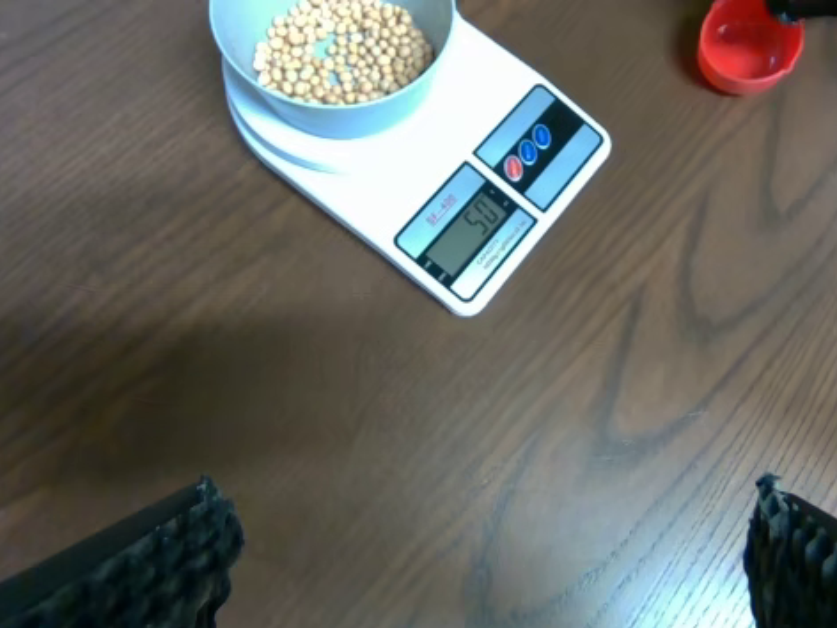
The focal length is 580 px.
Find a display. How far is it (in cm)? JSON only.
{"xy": [460, 242], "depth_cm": 33.0}
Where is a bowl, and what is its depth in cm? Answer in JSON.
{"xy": [357, 114], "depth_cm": 28.7}
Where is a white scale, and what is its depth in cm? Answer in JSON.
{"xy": [415, 185], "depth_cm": 33.1}
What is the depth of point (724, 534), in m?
0.320
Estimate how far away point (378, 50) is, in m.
0.322
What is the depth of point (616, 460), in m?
0.324
